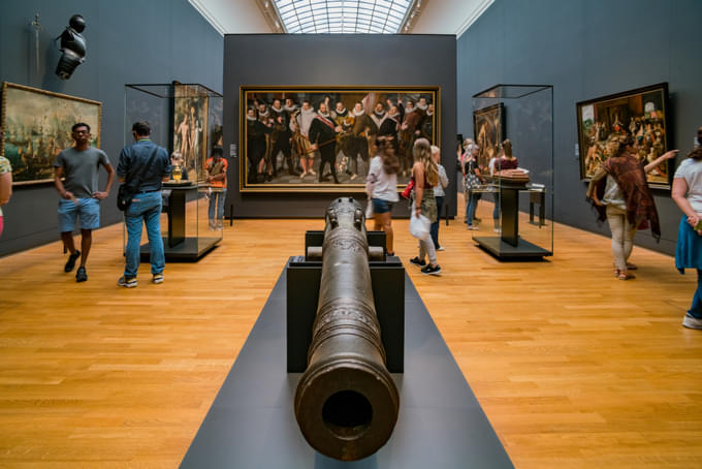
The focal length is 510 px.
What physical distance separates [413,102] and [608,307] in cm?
991

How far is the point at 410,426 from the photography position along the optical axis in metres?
2.68

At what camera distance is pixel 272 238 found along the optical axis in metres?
11.4

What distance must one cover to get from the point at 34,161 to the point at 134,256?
4568 mm

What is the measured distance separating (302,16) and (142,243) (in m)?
22.3

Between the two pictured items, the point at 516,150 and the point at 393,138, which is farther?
the point at 393,138

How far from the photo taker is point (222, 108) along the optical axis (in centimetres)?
1467

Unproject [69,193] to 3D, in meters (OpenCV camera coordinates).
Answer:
(-3.86, -0.56, 7.07)

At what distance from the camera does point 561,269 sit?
324 inches

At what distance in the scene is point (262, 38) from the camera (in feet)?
48.6

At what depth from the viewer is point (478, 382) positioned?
400cm

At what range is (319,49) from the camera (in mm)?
14930

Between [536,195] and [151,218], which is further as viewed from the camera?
[536,195]

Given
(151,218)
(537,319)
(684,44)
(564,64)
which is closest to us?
(537,319)

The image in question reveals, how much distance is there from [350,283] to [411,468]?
0.88 m

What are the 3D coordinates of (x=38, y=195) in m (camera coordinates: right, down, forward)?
(-6.02, -0.75, 9.92)

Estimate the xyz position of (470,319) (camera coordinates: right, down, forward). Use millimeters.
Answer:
(1304, 931, 5629)

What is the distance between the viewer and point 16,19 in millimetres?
9008

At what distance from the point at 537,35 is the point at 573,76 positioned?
2.92 metres

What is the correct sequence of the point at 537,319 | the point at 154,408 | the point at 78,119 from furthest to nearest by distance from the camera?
the point at 78,119 > the point at 537,319 > the point at 154,408

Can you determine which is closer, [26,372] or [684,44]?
[26,372]

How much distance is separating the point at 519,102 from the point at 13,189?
9.51 meters

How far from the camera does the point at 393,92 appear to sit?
1473 centimetres
